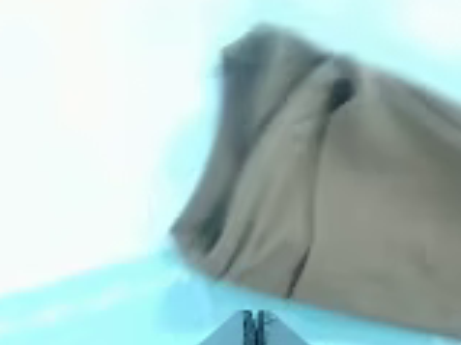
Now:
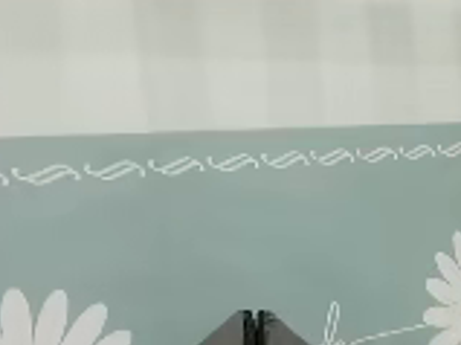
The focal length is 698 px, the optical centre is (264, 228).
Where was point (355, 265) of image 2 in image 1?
[392, 311]
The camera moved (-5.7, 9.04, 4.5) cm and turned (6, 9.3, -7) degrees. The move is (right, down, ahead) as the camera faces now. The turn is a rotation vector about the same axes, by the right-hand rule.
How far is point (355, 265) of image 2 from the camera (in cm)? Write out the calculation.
Same point in image 1: (392, 311)
Lens distortion: small
Corrected for the turn = (392, 311) rotated by (-6, -9.3, 7) degrees = (263, 393)
Parallax in y = 393 − 265 = 128 px
Pixels from centre = 393 − 228 = 165 px
Depth = (focal length × move down − pixels from centre × move ahead) ÷ parallax = (698 × 9.04 − 165 × 4.5) ÷ 128 = (6309.92 − 742.5) ÷ 128 = 5567.42 ÷ 128 = 43.5 cm
